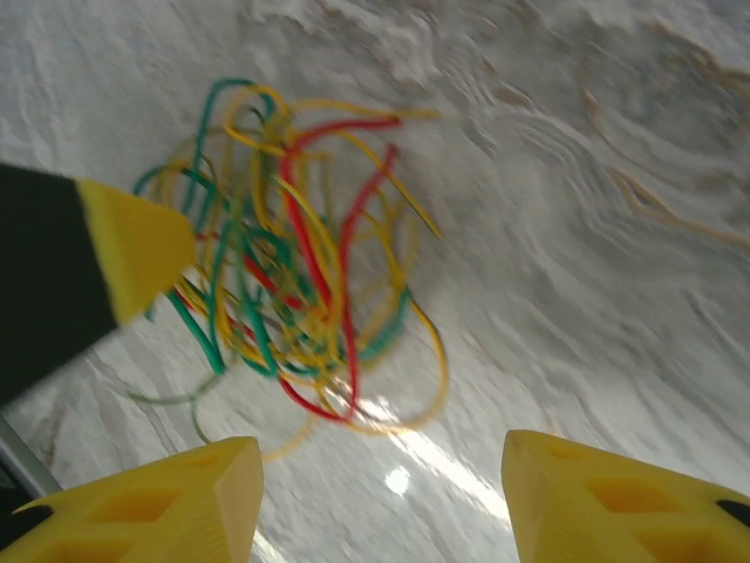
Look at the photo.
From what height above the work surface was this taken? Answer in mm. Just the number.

156

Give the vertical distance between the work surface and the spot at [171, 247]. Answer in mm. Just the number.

67

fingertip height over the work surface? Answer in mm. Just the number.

71

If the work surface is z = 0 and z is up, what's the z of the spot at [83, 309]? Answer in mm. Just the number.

92

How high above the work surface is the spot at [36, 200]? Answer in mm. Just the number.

101

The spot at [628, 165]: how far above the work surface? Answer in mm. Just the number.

0

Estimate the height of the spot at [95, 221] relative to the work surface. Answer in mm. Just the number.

90

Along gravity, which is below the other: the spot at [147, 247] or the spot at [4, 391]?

spot at [147, 247]

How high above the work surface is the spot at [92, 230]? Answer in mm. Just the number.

91

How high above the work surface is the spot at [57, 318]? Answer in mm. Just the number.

97

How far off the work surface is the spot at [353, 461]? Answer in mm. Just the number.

0

